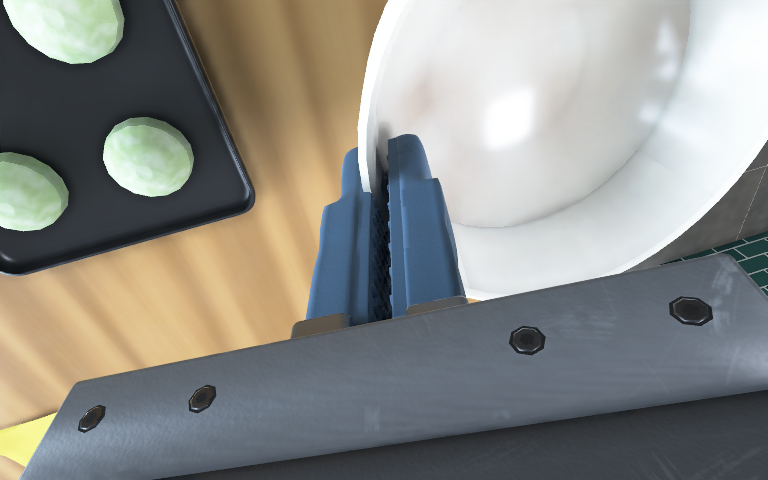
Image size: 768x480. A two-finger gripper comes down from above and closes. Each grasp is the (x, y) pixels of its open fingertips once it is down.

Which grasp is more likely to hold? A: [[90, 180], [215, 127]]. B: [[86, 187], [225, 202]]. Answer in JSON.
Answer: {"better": "A", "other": "slips"}

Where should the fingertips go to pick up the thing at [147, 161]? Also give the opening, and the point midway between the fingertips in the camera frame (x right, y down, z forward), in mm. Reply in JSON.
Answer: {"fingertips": [[87, 128], [207, 171]], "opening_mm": 70, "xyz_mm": [-146, -55, 281]}

